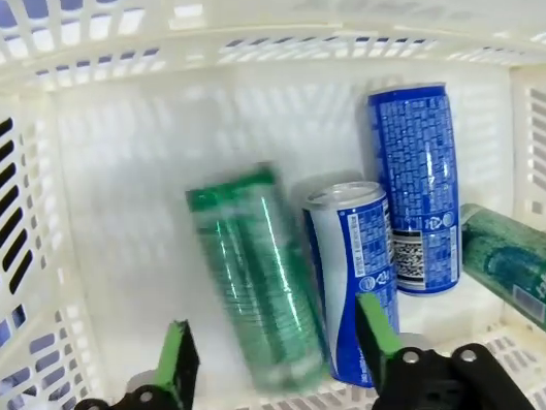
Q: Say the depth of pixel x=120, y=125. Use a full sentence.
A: Pixel x=120, y=125 is at a depth of 8.5 inches.
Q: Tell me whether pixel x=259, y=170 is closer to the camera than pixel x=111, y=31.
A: no
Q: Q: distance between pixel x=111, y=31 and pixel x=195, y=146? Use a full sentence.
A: As the crow flies, pixel x=111, y=31 to pixel x=195, y=146 is 4.5 inches.
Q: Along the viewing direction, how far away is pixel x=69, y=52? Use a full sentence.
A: Relative to the camera, pixel x=69, y=52 sits at a depth of 5.1 inches.
